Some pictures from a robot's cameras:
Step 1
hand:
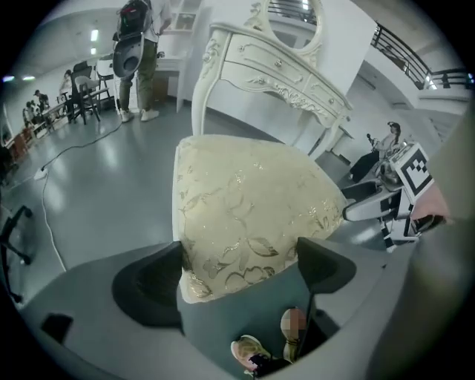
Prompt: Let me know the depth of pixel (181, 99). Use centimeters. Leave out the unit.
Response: 142.2

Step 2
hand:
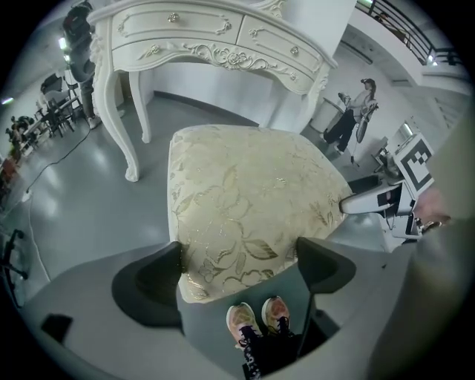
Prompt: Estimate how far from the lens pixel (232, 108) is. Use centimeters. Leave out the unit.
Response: 108.5

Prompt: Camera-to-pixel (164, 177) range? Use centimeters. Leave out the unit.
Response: 57.9

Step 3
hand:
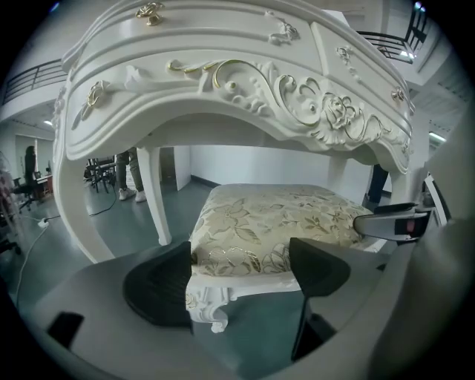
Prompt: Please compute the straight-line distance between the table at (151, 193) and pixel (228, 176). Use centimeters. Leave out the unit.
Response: 95.7

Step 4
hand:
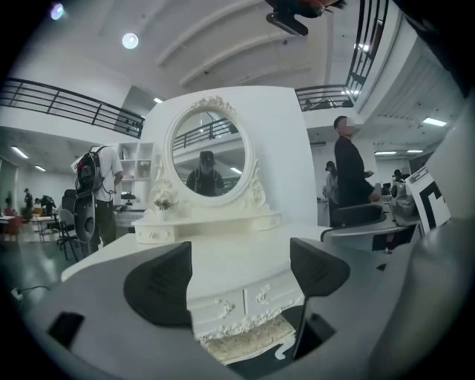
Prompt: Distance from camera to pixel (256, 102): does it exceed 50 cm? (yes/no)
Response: Yes.

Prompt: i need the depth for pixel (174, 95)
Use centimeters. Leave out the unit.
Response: 372.8

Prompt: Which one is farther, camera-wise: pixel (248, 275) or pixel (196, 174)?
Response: pixel (196, 174)

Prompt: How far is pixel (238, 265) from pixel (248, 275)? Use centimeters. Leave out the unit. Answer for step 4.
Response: 5.1

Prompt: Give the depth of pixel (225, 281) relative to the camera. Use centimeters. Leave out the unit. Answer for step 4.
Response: 20.1

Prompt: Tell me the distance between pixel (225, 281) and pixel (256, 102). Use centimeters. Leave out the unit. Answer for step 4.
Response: 141.7

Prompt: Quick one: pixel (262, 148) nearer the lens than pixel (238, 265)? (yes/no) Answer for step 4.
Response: No.

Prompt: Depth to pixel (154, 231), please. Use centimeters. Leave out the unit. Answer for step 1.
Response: 42.3

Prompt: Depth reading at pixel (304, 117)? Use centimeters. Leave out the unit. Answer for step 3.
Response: 9.0

